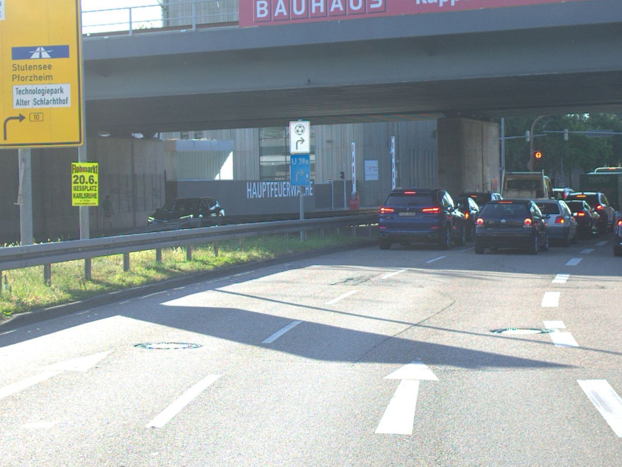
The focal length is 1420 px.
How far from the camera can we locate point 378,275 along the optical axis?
27.6 m

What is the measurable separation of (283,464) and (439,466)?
93 cm

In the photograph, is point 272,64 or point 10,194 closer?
point 272,64

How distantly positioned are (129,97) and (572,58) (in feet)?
54.3

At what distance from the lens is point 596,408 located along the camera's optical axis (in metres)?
10.8

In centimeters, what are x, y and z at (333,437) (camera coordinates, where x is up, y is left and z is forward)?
(-136, -15, 957)

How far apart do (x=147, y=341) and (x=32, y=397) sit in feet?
15.1

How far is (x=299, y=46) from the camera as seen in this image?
4617 cm

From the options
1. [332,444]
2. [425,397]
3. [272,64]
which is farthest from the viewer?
[272,64]

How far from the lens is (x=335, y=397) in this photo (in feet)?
36.9

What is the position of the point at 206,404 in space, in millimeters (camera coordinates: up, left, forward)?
(-1291, 793, 10820)

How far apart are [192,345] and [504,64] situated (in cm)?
2939

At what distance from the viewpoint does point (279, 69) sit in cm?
4659

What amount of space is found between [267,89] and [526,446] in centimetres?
3860

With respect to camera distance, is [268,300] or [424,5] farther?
[424,5]

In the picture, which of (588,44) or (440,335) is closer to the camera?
(440,335)

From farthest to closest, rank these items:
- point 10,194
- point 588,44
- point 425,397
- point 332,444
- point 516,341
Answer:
point 10,194 → point 588,44 → point 516,341 → point 425,397 → point 332,444

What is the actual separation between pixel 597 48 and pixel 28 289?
25.5 m

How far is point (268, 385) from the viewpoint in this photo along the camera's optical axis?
11.9 metres

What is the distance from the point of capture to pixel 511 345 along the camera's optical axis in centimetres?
1548

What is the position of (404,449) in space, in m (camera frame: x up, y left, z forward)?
(-1.36, -0.59, 9.04)

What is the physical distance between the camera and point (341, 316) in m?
19.0

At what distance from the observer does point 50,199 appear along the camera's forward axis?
219 feet
